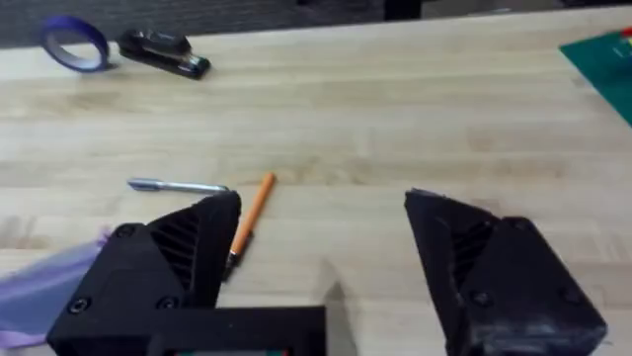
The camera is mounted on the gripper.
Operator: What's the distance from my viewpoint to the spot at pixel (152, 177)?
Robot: ~50.0 cm
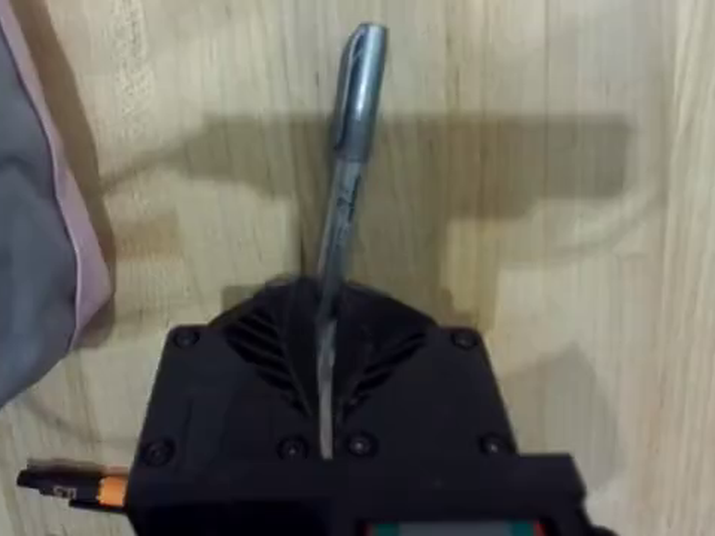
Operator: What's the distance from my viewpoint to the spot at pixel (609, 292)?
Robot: ~21.8 cm
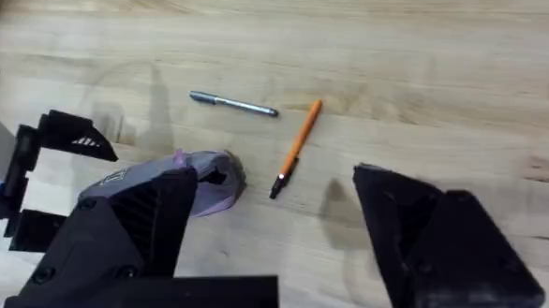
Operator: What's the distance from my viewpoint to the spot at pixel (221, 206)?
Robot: ~46.6 cm
